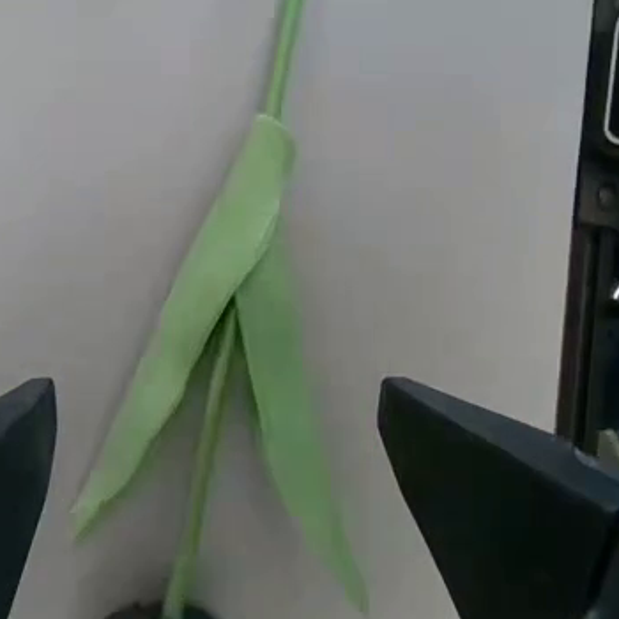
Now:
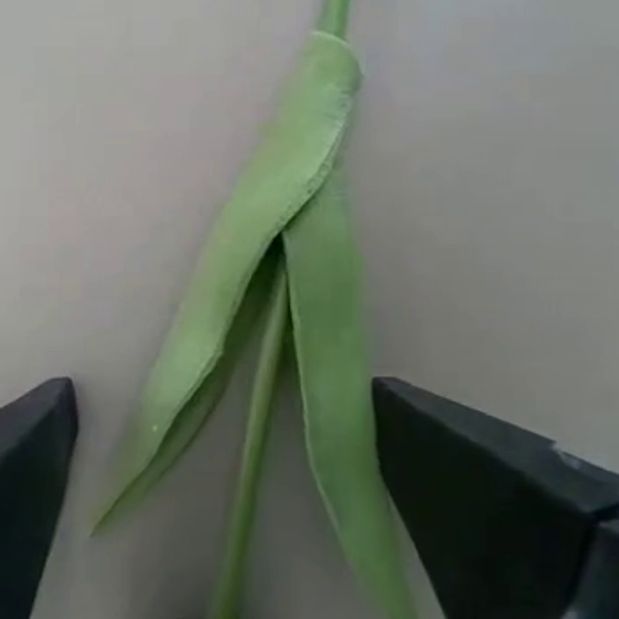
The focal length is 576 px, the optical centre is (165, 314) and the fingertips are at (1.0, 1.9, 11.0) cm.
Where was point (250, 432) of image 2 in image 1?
[202, 442]
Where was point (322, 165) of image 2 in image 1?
[266, 234]
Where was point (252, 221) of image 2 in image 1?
[208, 291]
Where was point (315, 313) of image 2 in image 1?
[265, 359]
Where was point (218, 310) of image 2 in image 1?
[182, 358]
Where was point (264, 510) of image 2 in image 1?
[213, 511]
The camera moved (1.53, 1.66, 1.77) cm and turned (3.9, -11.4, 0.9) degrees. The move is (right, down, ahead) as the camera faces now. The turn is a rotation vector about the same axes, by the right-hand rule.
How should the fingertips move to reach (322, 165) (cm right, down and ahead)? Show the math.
Same point in image 1: (266, 234)
Lens distortion: small
Without the rotation = (266, 234) rotated by (-3.9, 11.4, -0.9) degrees = (388, 268)
Shift in y = 268 - 165 = 103 px
Pixels from centre = 268 - 314 = -46 px
Depth = (focal length · move down - pixels from centre · move ahead) / shift = (576 · 1.66 - (-46) · 1.77) / 103 = (956.16 - (-81.42)) / 103 = 1037.58 / 103 = 10.1 cm
Right of the camera = (x - centre x) · depth / focal length = (322 - 165) · 10.1 / 576 = 2.8 cm
Down from the camera = (y - centre y) · depth / focal length = (165 - 314) · 10.1 / 576 = -2.6 cm
From the fingertips = (right, down, depth) - fingertips = (2.8, -2.6, 10.1) - (1.0, 1.9, 11.0) = (1.8, -4.5, -0.9) cm
Is that point where the fingertips would close? no
